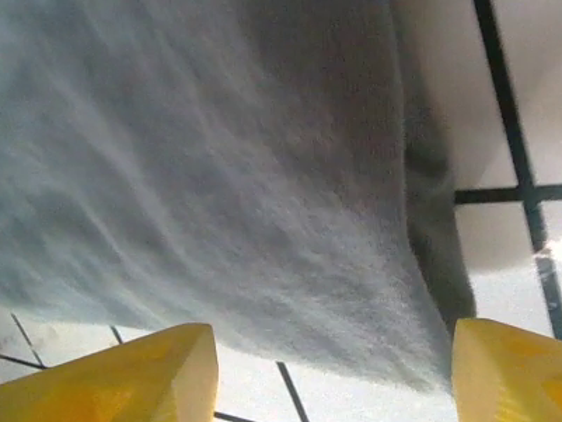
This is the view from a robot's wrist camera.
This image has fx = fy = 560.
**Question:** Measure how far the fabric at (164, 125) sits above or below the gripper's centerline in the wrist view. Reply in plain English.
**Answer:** Approximately 0.5 inches up.

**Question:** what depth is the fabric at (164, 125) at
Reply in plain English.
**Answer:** Close to 5.6 inches.

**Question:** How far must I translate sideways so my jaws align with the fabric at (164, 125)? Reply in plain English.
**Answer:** Close to 1.7 inches left.

